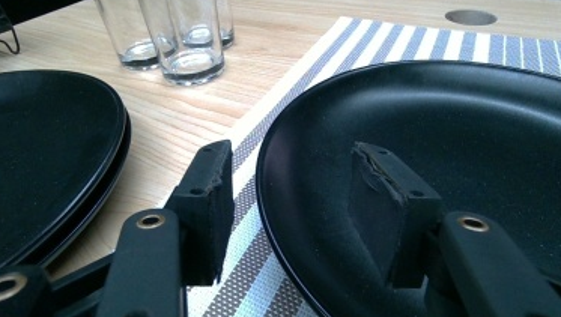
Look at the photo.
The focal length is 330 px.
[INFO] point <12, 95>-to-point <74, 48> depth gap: 12.8 cm
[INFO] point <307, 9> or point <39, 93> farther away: point <307, 9>
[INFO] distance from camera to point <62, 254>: 15.7 cm
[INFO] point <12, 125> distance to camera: 21.4 cm
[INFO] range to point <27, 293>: 5.0 cm
